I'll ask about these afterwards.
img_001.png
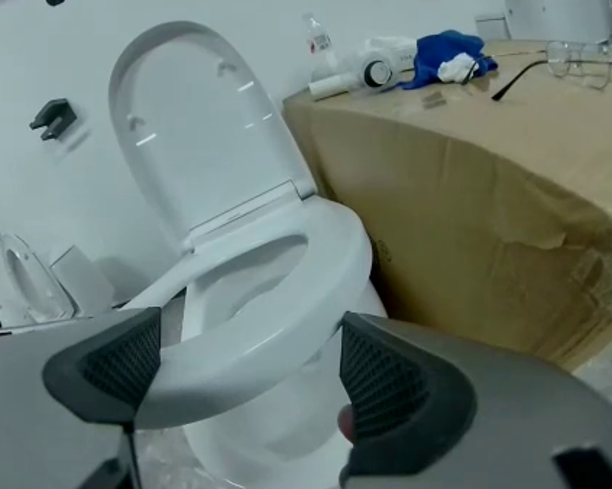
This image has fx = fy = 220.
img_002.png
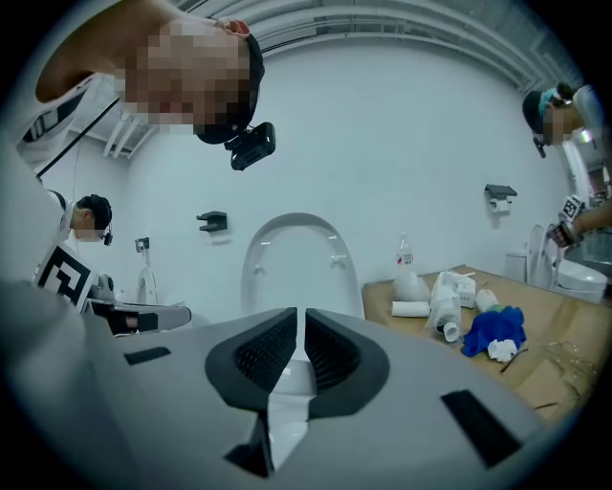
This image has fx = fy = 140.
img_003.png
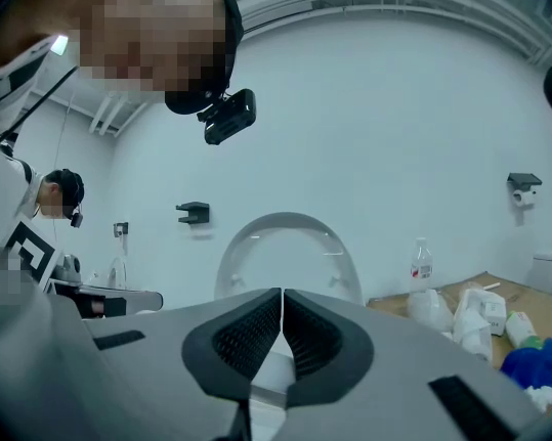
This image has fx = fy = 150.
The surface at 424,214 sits 17.1 inches from the camera.
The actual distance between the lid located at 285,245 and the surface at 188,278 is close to 28.8 inches.
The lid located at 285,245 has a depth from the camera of 15.4 inches.
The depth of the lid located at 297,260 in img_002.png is 18.0 inches.
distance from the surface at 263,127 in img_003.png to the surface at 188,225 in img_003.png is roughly 26.6 inches
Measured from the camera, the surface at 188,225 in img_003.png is 32.8 inches away.
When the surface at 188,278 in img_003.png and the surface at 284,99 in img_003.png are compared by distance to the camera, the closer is the surface at 284,99 in img_003.png.
